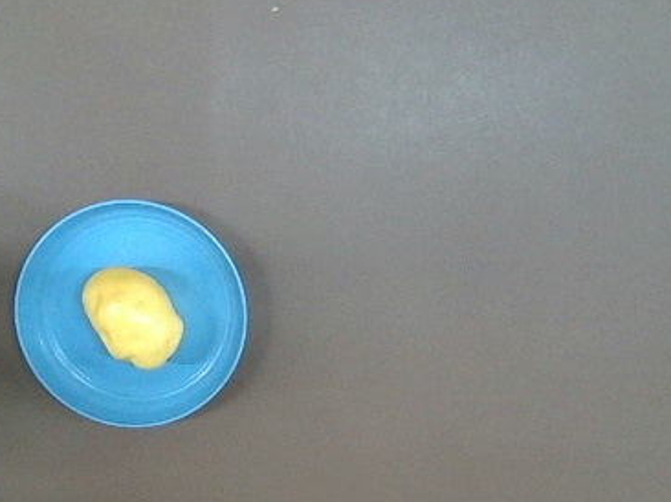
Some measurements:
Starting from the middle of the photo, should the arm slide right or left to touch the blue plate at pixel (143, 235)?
left

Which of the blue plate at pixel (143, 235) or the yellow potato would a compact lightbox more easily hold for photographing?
the yellow potato

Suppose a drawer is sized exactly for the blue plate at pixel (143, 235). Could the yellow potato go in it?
yes

